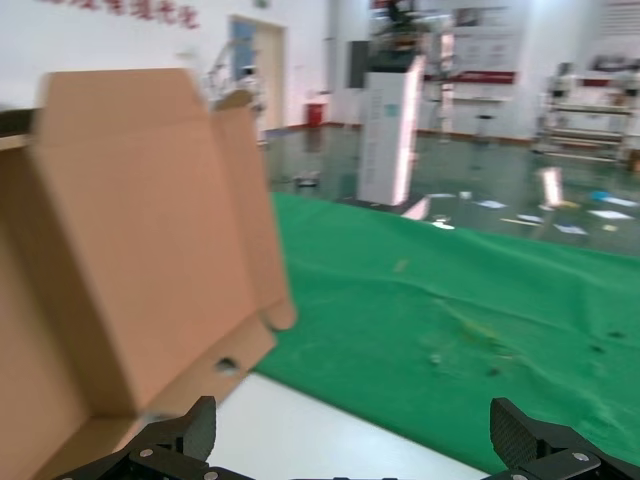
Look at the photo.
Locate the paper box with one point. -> 150,231
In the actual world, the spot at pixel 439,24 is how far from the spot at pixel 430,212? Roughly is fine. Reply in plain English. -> It comes to 148 cm.
